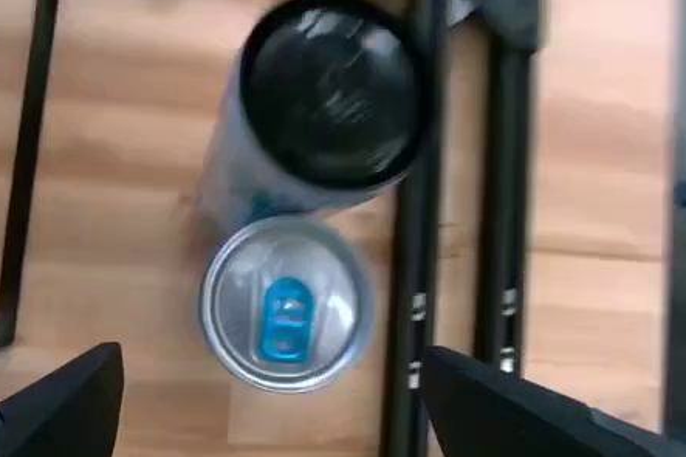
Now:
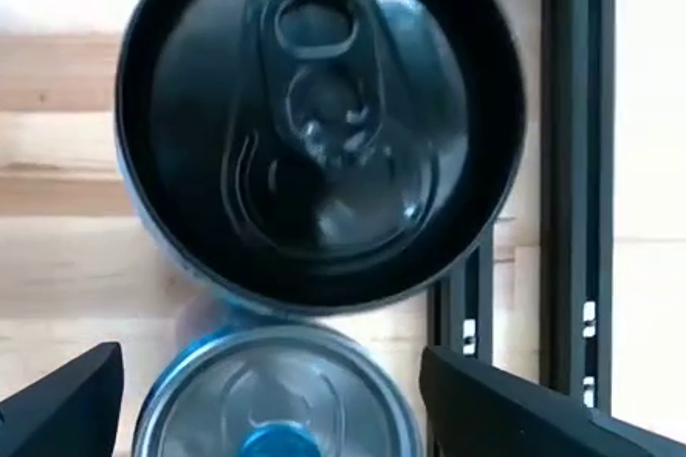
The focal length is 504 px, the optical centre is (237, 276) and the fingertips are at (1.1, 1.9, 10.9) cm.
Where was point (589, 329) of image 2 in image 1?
[509, 309]
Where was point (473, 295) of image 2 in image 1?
[423, 274]
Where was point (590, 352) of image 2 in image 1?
[510, 327]
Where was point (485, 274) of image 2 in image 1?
[434, 262]
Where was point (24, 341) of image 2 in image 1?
[68, 283]
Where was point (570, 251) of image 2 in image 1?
[498, 252]
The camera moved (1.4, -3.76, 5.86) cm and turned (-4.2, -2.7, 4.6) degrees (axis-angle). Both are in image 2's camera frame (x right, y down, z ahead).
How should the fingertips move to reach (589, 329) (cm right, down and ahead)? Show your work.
In image 1: (509, 309)
Lens distortion: small
Without the rotation = (509, 309) rotated by (4.2, 2.7, -4.6) degrees = (541, 249)
Parallax in y = 249 - 329 = -80 px
Pixels from centre = 249 - 276 = -27 px
Depth = (focal length × move down - pixels from centre × move ahead) / parallax = (504 × (-3.76) - (-27) × 5.86) / (-80) = (-1895.04 - (-158.22)) / (-80) = -1736.82 / (-80) = 21.7 cm
Right of the camera ≈ 15.3 cm
Down from the camera ≈ 2.3 cm
Offset = (right, down, depth) - fingertips = (15.3, 2.3, 21.7) - (1.1, 1.9, 10.9) = (14.2, 0.4, 10.8) cm
If I closed now, would that point be between the fingertips? no
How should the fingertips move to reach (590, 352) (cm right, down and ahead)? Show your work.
In image 1: (510, 327)
Lens distortion: small
Without the rotation = (510, 327) rotated by (4.2, 2.7, -4.6) degrees = (542, 267)
Parallax in y = 267 - 352 = -85 px
Pixels from centre = 267 - 276 = -9 px
Depth = (focal length × move down - pixels from centre × move ahead) / parallax = (504 × (-3.76) - (-9) × 5.86) / (-85) = (-1895.04 - (-52.74)) / (-85) = -1842.3 / (-85) = 21.7 cm
Right of the camera ≈ 15.4 cm
Down from the camera ≈ 3.3 cm
Offset = (right, down, depth) - fingertips = (15.4, 3.3, 21.7) - (1.1, 1.9, 10.9) = (14.3, 1.4, 10.8) cm
If I closed now, would that point be between the fingertips? no
